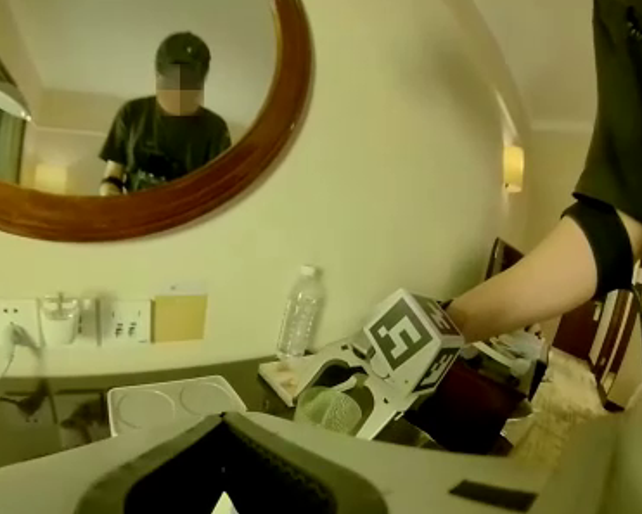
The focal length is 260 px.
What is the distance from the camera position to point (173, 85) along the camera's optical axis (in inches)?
13.60

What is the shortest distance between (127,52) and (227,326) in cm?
53.3

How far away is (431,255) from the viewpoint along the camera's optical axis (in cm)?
109.8

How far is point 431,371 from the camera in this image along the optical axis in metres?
0.24

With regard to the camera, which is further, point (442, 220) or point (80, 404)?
point (442, 220)

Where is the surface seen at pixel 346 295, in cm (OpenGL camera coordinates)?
(7.3, -10.3, -74.1)

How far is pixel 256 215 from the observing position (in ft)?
1.64

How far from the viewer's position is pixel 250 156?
445mm

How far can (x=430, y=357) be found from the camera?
23.1 cm

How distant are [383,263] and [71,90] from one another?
0.85 meters

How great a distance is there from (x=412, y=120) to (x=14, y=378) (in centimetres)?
121.2

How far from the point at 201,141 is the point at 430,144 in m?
0.84

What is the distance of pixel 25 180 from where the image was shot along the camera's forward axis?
7.93 inches

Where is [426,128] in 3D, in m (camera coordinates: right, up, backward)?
(0.391, 0.445, -0.932)

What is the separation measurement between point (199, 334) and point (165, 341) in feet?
0.23

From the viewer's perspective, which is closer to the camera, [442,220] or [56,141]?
[56,141]

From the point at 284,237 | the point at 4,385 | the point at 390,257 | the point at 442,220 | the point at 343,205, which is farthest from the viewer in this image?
the point at 442,220

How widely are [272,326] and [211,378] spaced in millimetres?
222

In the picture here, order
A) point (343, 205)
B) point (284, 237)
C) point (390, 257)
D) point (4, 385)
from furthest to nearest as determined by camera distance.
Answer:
point (390, 257) → point (343, 205) → point (284, 237) → point (4, 385)

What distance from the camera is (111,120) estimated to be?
0.29 m

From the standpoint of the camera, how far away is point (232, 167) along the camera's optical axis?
0.42 meters

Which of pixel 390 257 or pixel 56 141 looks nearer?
pixel 56 141

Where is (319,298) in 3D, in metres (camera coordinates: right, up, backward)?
(-0.002, -0.103, -0.666)
